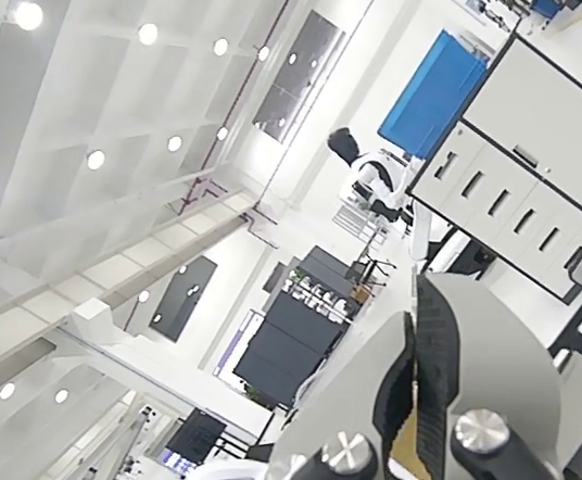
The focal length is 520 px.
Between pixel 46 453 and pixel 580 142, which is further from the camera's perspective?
pixel 46 453

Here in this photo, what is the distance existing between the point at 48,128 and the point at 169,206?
8.161ft

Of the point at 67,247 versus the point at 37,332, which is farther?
the point at 67,247

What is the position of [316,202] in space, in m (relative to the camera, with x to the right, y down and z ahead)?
(0.395, -0.495, 7.037)

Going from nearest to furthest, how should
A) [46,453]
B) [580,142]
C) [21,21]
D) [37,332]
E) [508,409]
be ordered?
[508,409] → [580,142] → [21,21] → [37,332] → [46,453]

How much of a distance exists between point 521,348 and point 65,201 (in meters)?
5.909

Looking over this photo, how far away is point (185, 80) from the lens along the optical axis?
20.632ft

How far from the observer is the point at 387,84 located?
685.6 cm

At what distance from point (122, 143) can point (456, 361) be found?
6243mm

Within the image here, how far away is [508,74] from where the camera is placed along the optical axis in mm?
2054

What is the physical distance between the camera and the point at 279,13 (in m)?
7.082

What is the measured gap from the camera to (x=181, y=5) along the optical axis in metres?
5.548

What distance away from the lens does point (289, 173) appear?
281.05 inches

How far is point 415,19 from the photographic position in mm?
6748

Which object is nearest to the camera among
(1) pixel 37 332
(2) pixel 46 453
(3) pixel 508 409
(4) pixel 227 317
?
(3) pixel 508 409

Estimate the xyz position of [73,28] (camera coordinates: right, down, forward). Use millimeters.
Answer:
(-1635, -1611, 4526)

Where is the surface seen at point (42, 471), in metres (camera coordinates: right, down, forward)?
(-2.680, 2.503, 5.822)

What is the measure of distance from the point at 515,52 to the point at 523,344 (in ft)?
7.393

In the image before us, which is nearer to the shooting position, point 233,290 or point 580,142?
point 580,142

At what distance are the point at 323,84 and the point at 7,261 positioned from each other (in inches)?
163.36

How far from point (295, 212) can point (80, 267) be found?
2647mm

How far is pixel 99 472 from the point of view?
584.8 cm

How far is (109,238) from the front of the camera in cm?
650.6
